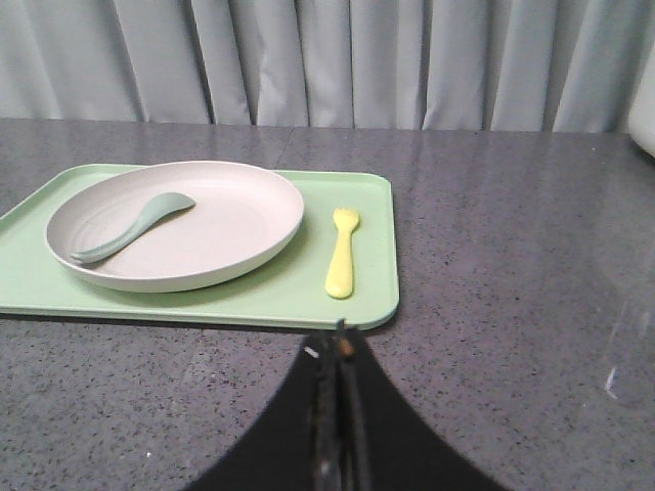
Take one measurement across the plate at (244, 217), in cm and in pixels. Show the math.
Physical size ≈ 21.4 cm
Edges: (47, 245), (303, 208)
Apparent size = √((303 - 47)² + (245 - 208)²) = 259 px
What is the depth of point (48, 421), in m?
0.297
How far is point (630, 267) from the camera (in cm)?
43.2
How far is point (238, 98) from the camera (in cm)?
76.4
